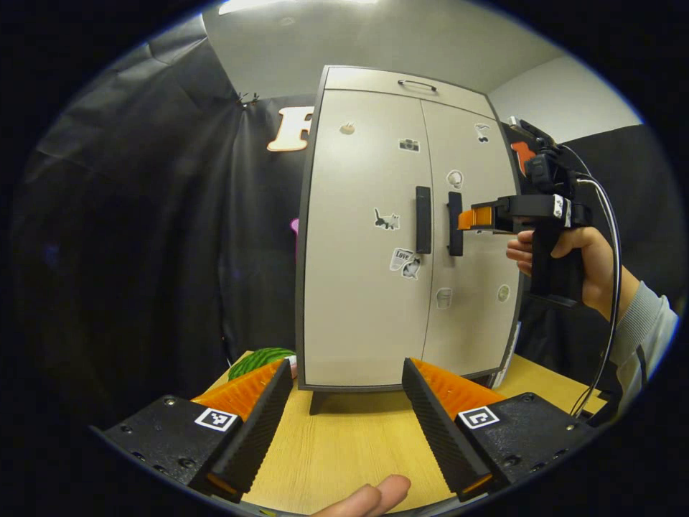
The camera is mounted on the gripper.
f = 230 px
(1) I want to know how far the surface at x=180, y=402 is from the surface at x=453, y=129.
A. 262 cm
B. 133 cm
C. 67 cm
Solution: C
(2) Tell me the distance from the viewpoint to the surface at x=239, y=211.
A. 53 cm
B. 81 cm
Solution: B
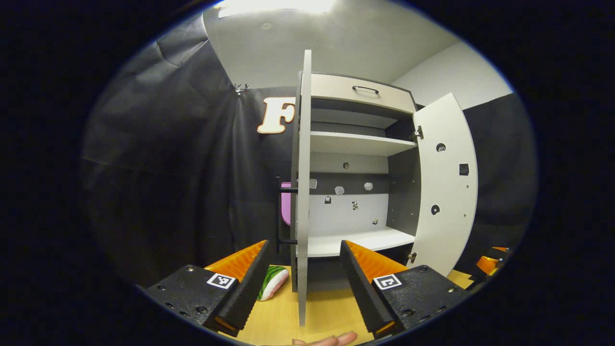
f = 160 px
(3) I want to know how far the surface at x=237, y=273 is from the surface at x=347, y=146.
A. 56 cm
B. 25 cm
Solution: B
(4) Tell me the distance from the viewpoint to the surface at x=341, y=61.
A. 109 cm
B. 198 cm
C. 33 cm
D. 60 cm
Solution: D
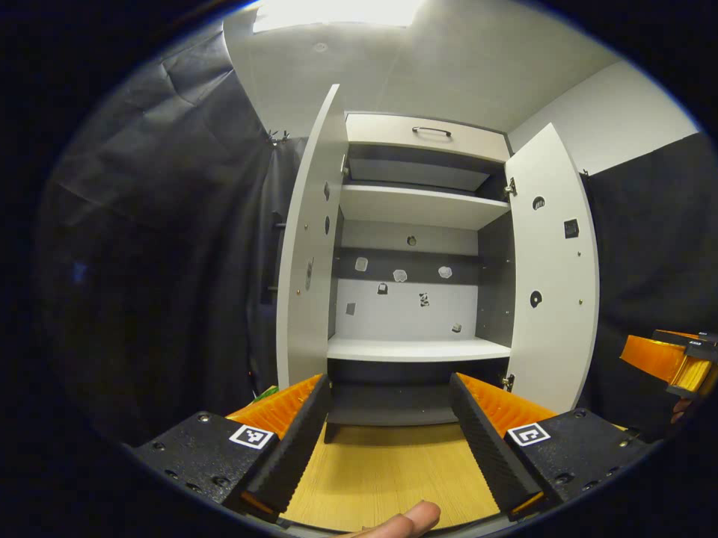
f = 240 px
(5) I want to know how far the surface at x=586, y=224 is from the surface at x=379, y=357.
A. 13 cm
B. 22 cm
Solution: B
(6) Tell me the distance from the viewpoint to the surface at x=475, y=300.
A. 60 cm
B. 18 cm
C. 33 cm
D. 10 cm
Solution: C
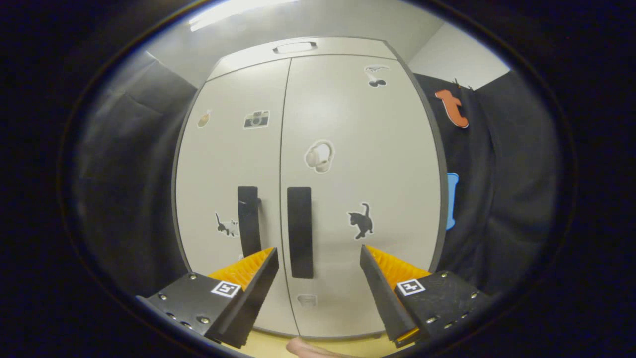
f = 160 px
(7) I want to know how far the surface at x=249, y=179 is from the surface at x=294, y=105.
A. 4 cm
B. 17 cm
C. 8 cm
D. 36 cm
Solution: B
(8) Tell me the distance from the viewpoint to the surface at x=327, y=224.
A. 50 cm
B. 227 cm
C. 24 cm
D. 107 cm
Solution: C
